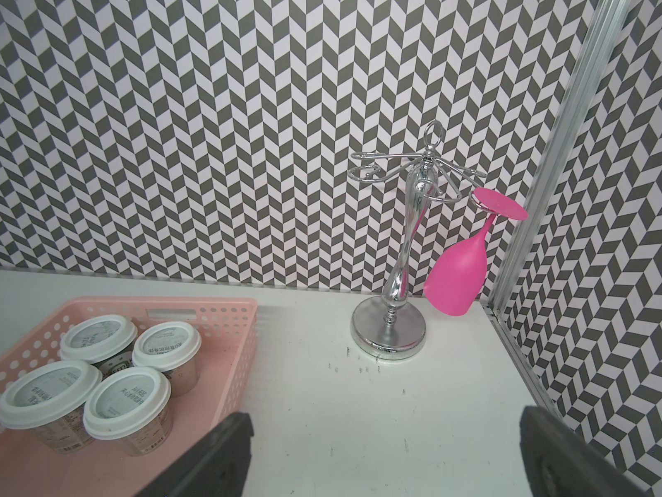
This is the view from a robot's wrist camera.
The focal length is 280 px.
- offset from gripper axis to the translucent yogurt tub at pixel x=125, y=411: Left: 0.260 m, down: 0.176 m.
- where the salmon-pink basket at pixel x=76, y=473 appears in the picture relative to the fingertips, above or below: Below.
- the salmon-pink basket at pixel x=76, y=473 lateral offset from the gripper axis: Left: 0.321 m.
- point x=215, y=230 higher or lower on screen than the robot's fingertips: Higher.
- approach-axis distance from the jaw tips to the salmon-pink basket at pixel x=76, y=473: 0.108 m.
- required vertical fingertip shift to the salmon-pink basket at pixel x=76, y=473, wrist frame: Down: 0.238 m.
